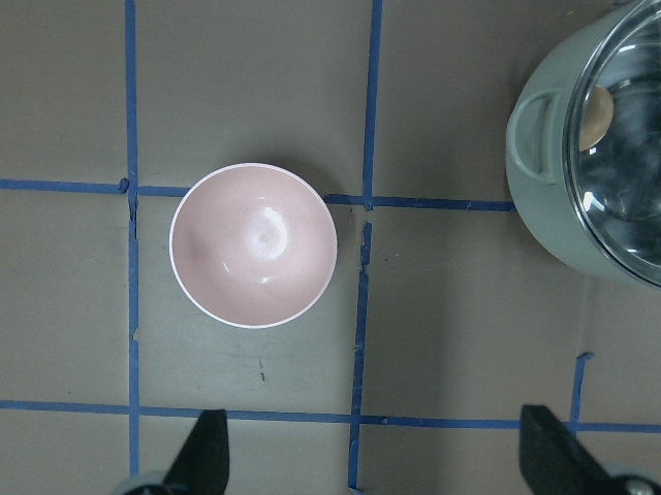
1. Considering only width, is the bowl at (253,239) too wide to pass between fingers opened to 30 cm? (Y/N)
N
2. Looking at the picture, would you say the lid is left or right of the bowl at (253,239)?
Right
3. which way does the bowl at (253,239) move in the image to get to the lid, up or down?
Up
